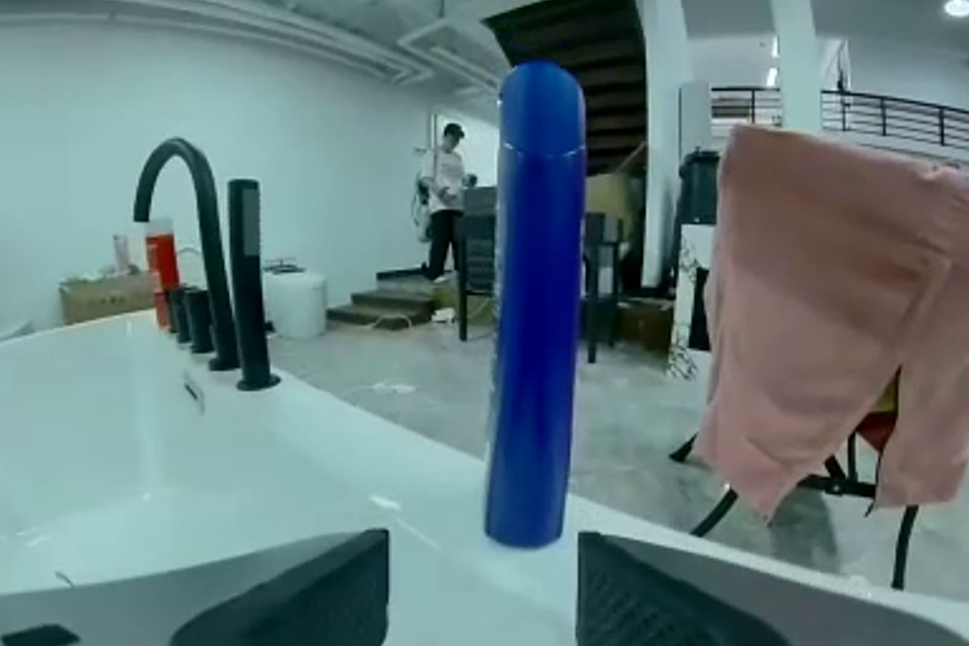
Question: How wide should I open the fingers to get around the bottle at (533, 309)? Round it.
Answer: 0.03 m

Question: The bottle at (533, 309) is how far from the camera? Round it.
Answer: 0.13 m

